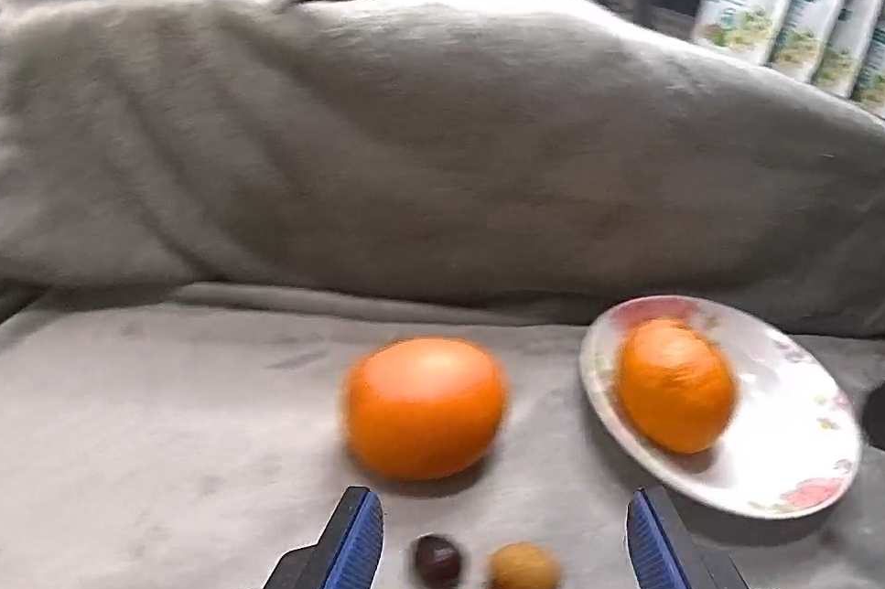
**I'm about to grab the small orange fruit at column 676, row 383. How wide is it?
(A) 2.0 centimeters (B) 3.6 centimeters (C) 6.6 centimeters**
(C)

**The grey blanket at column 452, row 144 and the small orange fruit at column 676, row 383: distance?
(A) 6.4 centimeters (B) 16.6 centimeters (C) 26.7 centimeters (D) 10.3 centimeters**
(B)

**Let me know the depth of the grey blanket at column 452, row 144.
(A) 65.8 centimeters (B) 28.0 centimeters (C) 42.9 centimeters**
(B)

